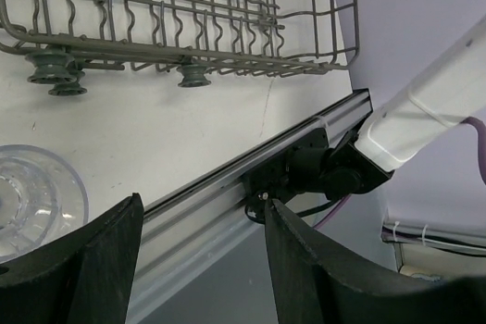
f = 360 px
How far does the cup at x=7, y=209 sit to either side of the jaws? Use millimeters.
My estimate is 162 millimeters left.
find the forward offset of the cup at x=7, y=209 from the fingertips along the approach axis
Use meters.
Close to 0.069 meters.
